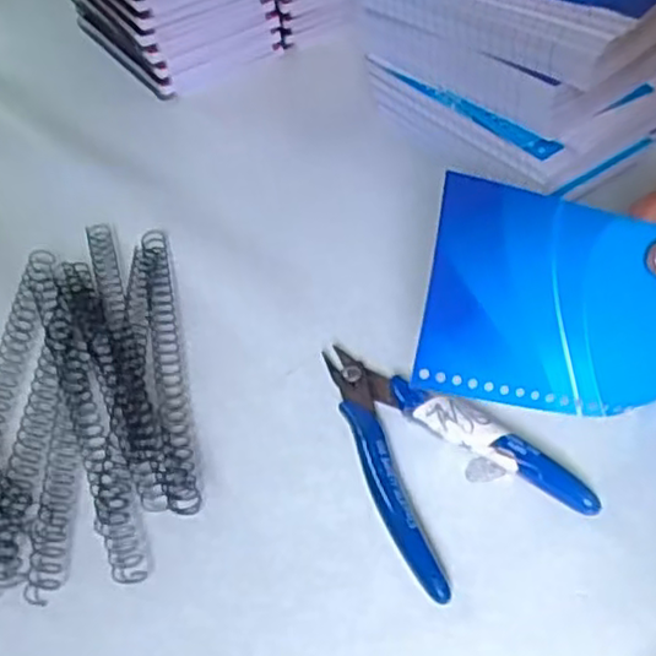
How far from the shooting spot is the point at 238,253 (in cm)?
41.2

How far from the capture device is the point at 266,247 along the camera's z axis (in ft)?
1.365

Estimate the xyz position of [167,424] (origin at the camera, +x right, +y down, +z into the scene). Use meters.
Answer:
(-0.067, 0.040, 0.335)

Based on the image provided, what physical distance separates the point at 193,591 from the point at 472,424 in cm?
12.2

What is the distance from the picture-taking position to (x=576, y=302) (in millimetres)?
303

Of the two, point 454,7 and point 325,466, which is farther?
point 454,7

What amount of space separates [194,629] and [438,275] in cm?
15.1

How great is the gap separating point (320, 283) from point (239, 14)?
0.213 m

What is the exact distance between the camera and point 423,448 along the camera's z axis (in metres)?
0.322

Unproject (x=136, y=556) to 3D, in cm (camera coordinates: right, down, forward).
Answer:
(-7.0, 8.4, 29.4)

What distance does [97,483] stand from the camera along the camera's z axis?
0.314 metres

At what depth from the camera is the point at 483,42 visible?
14.11 inches

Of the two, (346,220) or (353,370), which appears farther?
(346,220)

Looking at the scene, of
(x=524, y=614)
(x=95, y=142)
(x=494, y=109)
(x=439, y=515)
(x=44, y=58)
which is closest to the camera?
(x=524, y=614)

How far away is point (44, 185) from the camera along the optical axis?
0.456 meters

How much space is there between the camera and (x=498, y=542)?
0.290 m

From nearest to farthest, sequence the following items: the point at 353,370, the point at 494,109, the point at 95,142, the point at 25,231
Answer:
the point at 353,370 → the point at 494,109 → the point at 25,231 → the point at 95,142

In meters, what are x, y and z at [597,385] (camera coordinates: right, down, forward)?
(0.103, 0.022, 0.307)

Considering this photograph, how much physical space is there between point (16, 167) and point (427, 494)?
0.319m

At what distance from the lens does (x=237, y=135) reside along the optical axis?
496mm

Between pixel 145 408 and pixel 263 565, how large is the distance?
3.50 inches

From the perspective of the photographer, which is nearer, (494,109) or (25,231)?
(494,109)

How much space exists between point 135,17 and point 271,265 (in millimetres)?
181
